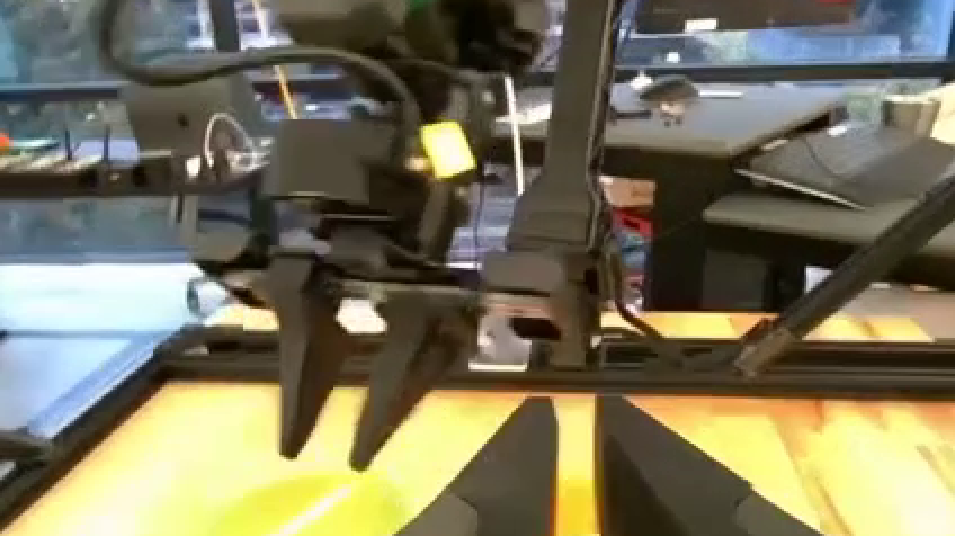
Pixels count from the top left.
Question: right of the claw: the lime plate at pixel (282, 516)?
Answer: no

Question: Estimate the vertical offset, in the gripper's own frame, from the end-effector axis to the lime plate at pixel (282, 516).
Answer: down: 10 inches

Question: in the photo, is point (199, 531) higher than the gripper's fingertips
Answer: no

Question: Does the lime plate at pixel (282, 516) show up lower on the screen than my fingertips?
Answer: yes

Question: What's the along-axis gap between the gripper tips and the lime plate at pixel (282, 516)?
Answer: 12 inches

